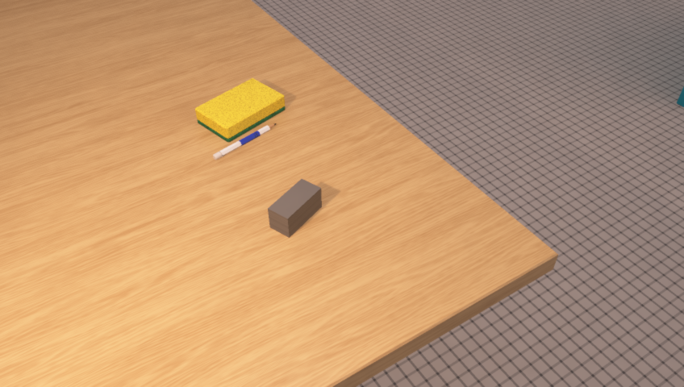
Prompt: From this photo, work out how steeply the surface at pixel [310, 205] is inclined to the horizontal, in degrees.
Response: 90 degrees

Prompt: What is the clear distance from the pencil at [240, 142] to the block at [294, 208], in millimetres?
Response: 134 millimeters

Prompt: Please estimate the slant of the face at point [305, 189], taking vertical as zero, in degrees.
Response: 90 degrees

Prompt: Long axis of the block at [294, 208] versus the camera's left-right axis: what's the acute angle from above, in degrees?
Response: 55 degrees

